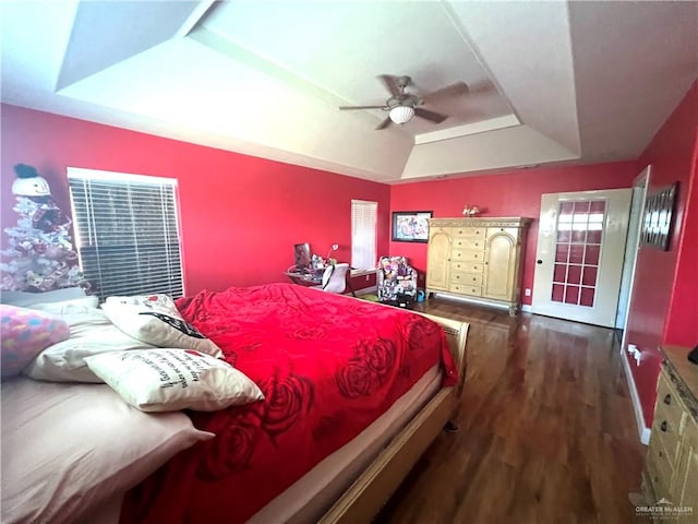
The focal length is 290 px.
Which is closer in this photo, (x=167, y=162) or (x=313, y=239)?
(x=167, y=162)

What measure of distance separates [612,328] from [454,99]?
365 cm

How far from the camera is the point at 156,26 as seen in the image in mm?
1797

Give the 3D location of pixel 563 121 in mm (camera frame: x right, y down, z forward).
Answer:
(1909, -1248, 2568)

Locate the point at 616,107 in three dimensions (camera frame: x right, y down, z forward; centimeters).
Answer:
(192, -111, 207)

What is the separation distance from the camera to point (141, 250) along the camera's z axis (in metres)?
2.84

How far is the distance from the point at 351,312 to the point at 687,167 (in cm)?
221

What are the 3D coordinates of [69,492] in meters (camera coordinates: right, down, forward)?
(-0.56, 0.46, 0.58)

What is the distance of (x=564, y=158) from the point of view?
362 cm

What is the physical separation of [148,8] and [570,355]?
14.9 ft

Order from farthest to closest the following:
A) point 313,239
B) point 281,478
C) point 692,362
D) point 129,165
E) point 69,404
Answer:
point 313,239 → point 129,165 → point 692,362 → point 281,478 → point 69,404

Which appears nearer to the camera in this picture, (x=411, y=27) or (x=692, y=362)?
(x=692, y=362)

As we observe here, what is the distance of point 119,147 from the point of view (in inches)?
102

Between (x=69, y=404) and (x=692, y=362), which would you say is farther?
(x=692, y=362)

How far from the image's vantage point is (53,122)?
89.5 inches

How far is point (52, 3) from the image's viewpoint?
1424mm

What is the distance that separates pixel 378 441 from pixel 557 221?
427 cm

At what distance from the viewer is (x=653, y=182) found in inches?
103

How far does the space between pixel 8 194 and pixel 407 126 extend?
12.9ft

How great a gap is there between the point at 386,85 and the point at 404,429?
2.56m

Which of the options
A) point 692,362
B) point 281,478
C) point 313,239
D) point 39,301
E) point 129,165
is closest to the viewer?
point 281,478

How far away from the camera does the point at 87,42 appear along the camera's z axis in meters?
1.69

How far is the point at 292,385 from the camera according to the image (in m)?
1.16
